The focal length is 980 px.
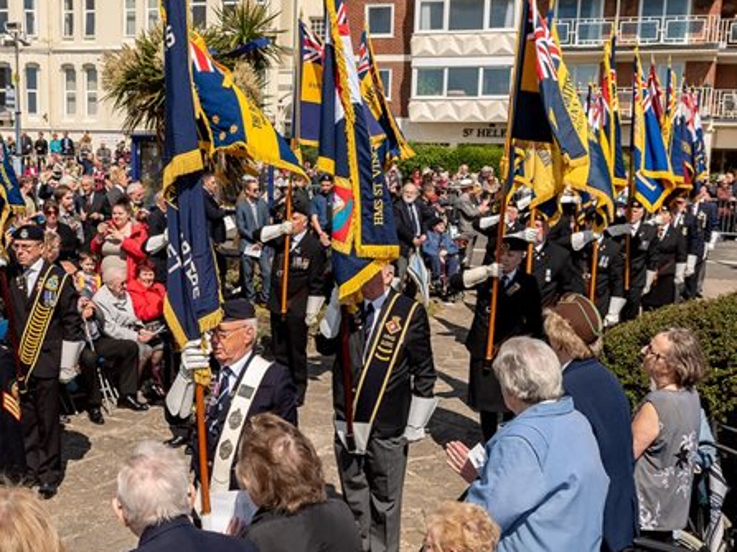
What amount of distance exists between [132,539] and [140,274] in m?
4.64

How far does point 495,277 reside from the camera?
9.41m

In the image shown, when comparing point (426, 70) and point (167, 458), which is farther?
point (426, 70)

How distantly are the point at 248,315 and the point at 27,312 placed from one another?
3.52 m

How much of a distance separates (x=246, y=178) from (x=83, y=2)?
37545mm

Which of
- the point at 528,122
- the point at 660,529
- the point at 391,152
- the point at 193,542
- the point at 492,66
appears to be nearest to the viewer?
the point at 193,542

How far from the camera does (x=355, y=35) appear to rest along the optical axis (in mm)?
46889

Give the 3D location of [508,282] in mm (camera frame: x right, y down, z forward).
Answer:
(1333, 72, 9621)

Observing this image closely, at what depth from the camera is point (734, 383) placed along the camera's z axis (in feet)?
26.6

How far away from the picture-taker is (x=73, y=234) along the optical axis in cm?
1237

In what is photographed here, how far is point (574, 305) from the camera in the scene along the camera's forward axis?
6172mm

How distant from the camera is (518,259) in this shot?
9555 mm

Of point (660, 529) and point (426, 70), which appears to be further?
point (426, 70)

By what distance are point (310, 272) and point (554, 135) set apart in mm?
3350

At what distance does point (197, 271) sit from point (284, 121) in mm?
42698

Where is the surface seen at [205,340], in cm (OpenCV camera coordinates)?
(-93, 37, 550)

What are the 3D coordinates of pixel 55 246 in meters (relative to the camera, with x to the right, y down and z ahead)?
(-2.92, -0.28, 8.89)

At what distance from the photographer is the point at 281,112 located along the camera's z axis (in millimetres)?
47206

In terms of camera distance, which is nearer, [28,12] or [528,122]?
[528,122]

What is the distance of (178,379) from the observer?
6.44 m

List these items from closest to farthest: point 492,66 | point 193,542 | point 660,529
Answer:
1. point 193,542
2. point 660,529
3. point 492,66

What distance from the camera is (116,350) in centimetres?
1055

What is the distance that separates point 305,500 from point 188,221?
2233mm
